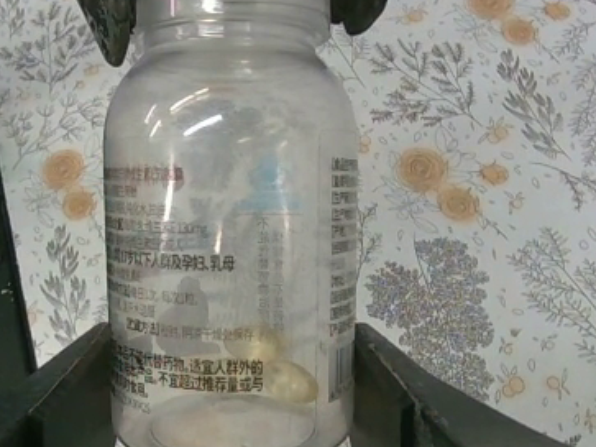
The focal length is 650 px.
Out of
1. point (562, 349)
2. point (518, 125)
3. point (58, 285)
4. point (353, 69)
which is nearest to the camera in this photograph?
point (562, 349)

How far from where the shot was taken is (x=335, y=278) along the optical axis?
123 millimetres

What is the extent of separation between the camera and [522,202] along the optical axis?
0.51m

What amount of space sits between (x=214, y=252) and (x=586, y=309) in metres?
0.42

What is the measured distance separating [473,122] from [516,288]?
0.474 ft

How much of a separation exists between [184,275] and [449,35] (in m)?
0.52

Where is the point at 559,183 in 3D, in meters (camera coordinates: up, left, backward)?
(0.030, -0.199, -0.514)

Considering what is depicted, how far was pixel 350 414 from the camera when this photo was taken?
0.13m

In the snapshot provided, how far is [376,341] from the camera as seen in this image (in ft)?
0.43

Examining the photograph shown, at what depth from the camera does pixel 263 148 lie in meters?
0.11

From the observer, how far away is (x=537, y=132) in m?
0.54

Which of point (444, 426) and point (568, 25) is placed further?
point (568, 25)

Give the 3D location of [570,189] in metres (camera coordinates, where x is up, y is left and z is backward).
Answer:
(0.025, -0.206, -0.511)

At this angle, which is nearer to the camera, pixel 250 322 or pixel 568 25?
pixel 250 322

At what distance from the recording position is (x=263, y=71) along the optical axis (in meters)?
0.12

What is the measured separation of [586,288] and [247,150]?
0.43 m

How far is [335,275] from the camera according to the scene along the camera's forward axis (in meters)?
0.12

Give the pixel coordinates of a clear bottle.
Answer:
(230,202)
